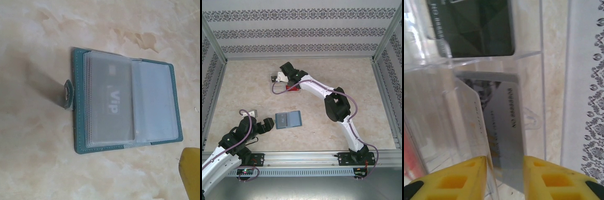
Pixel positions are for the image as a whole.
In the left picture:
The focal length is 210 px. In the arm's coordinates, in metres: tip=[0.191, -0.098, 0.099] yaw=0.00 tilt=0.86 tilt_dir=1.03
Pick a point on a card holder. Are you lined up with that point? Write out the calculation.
Card holder: pixel (127, 103)
Where the gripper would land if lowered vertically: (22, 145)
Offset right in the picture ≈ 0.108 m
Offset up in the picture ≈ 0.043 m
Picture right, in the arm's axes = (cos(yaw), sin(yaw)) = (cos(0.00), sin(0.00)) = (1.000, 0.000)
Picture up, in the arm's axes = (-sin(yaw), cos(yaw)) = (0.000, 1.000)
Move = offset right * picture right + offset up * picture up = 0.108 * (1.000, 0.000) + 0.043 * (0.000, 1.000) = (0.108, 0.043) m
New position = tip + move = (0.191, -0.098) + (0.108, 0.043) = (0.299, -0.055) m
Length of the move = sqrt(0.108^2 + 0.043^2) = 0.116 m
Lined up (within 0.02 m)? 0.116 >= 0.02, so no
